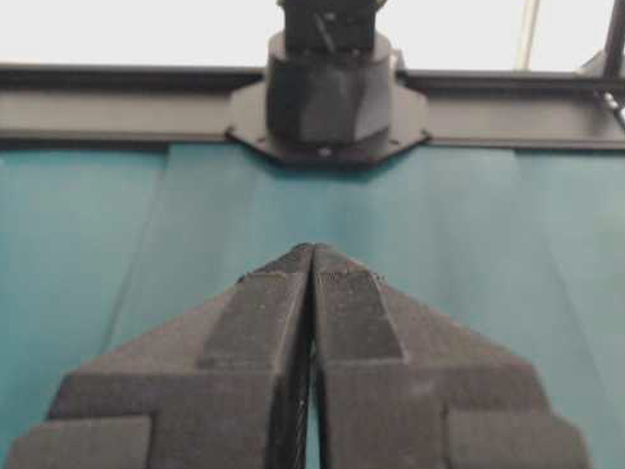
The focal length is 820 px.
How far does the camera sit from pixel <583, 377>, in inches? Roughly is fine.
19 in
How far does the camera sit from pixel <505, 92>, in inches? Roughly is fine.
34 in
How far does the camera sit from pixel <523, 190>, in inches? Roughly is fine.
27 in
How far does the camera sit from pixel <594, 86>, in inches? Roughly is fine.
34 in
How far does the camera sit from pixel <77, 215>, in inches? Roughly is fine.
25 in
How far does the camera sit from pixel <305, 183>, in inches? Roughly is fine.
27 in
